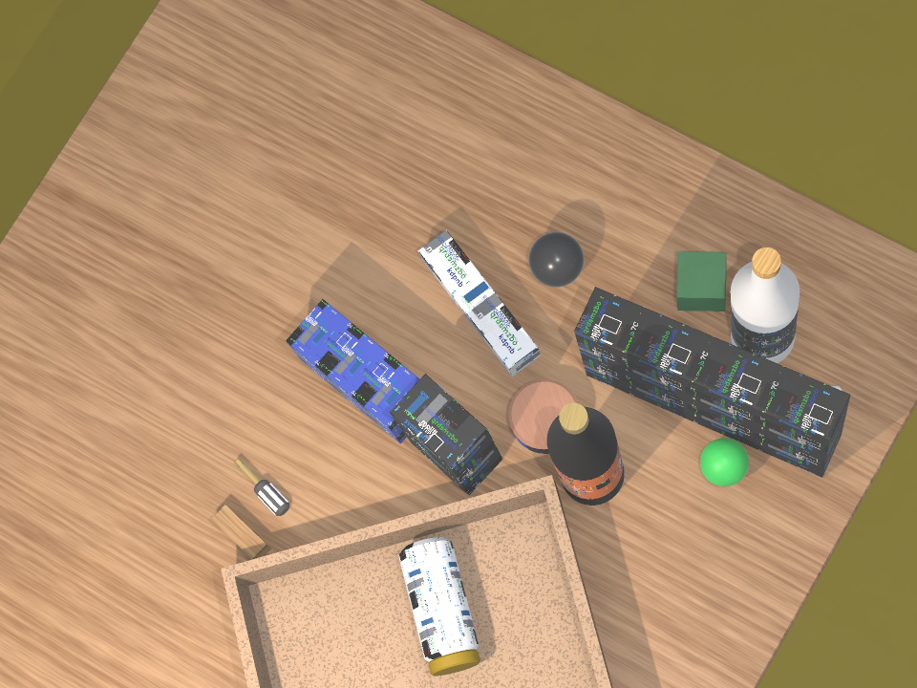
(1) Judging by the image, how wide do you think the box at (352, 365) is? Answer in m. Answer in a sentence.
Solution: It's about 0.07 m across.
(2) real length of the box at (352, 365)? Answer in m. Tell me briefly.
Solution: Roughly 0.15 m at its longest.
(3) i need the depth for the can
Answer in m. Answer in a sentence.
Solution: It's roughly 2.44 m from the lens.
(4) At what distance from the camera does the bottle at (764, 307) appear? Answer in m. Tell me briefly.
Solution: 2.25 m or so.
